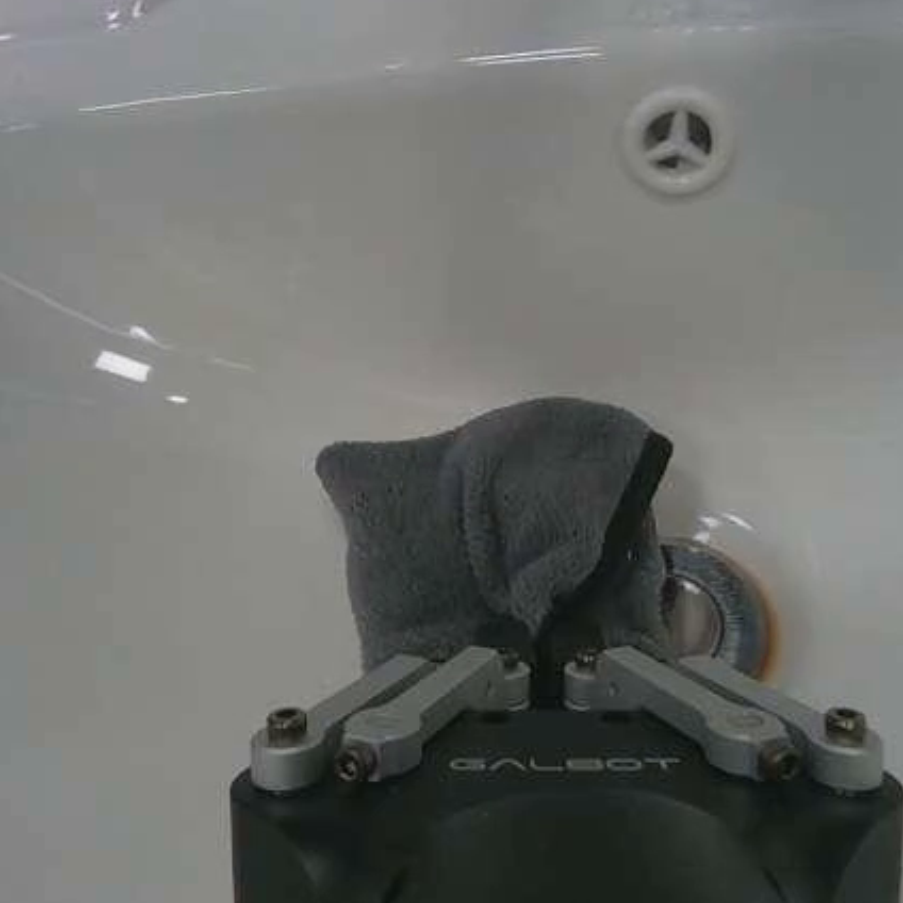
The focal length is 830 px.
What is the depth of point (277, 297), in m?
0.264
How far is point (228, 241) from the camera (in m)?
0.257
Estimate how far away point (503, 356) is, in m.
0.266
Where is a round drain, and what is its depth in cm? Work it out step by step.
Location: (678, 133)
Edge pixels: (622, 141), (731, 141)
Span in pixels = 731 - 622 = 109 px
Physical span ≈ 2.8 cm
Distance from the camera = focal length · physical span / span in pixels = 830 · 2.8 / 109 = 21.3 cm
